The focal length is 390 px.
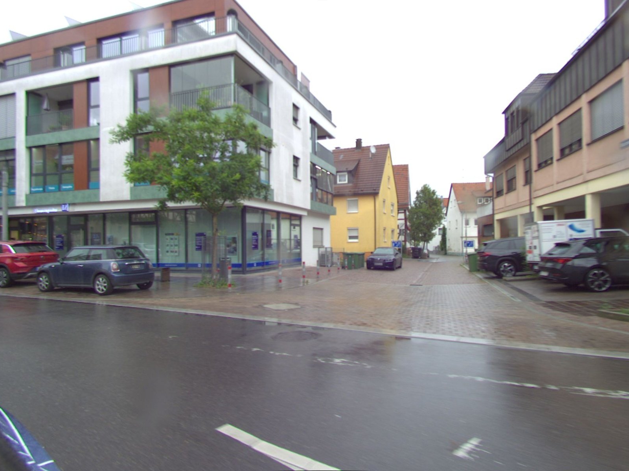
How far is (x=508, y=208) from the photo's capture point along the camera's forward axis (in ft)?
91.1

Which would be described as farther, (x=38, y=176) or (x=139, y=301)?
(x=38, y=176)

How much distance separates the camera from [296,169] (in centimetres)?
2273

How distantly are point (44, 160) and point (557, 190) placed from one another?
24.8m

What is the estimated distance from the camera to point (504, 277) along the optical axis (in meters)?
16.1

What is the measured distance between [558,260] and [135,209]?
1687 cm

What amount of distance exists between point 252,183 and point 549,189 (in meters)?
13.8

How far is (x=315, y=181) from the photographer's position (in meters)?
25.7

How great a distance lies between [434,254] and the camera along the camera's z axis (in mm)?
73866

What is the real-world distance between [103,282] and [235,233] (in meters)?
7.70

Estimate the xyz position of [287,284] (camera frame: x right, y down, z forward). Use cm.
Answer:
(-102, 183, 1506)

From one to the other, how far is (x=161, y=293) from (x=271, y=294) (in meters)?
3.43

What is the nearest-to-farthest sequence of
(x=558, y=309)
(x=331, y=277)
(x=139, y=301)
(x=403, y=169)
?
1. (x=558, y=309)
2. (x=139, y=301)
3. (x=331, y=277)
4. (x=403, y=169)

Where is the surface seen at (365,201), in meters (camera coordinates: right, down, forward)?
(4.84, -3.11, 37.01)

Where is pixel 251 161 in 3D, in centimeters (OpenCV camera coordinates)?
(-210, -237, 1304)

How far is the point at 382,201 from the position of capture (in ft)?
124

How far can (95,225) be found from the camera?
23.4m

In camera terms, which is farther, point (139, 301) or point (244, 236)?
point (244, 236)

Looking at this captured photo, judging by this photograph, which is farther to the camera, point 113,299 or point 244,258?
point 244,258

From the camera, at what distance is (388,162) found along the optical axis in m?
40.7

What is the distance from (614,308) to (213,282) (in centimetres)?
1091

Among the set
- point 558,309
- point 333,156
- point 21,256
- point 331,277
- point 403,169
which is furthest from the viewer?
point 403,169

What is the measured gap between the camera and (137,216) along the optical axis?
20325mm
